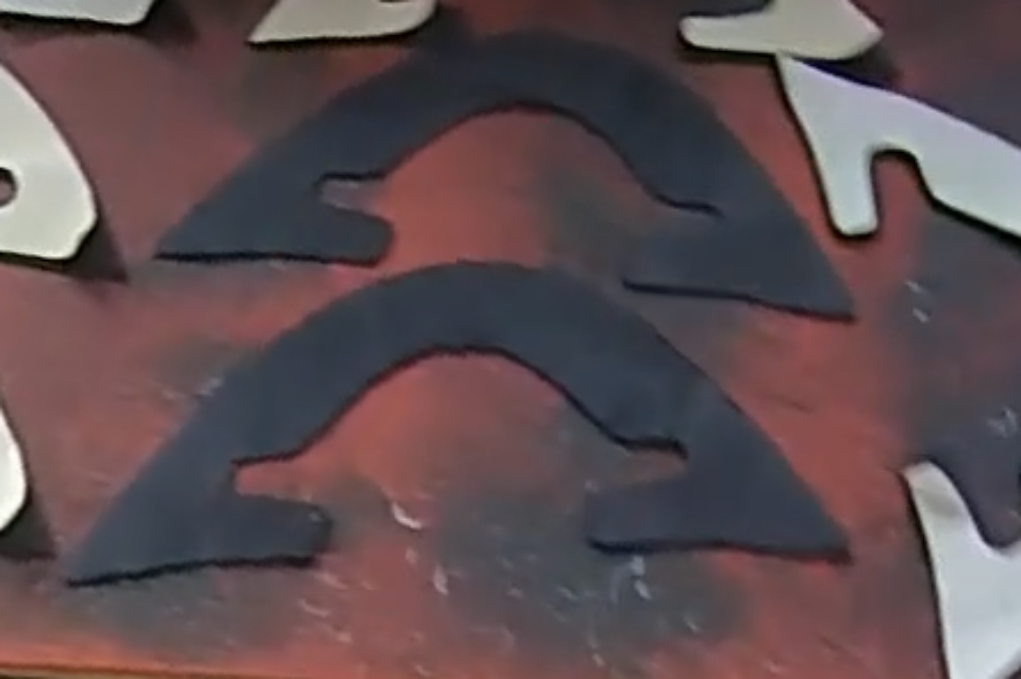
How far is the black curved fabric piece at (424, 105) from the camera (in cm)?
53.5
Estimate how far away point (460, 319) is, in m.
0.483
